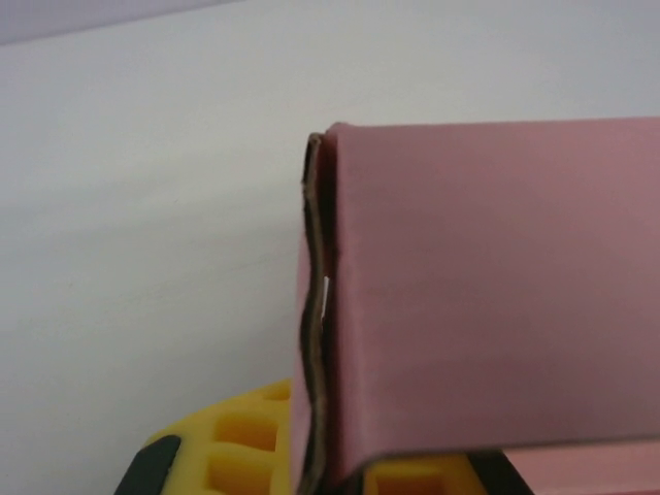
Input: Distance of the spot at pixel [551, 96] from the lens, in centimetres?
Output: 24.5 cm
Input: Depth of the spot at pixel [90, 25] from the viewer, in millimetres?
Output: 343 mm
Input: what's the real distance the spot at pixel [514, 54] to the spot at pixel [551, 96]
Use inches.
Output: 1.9 in
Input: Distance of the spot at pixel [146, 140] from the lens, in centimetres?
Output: 24.8 cm
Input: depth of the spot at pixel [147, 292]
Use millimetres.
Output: 185 mm
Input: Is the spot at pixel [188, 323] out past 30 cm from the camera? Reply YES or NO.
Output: NO
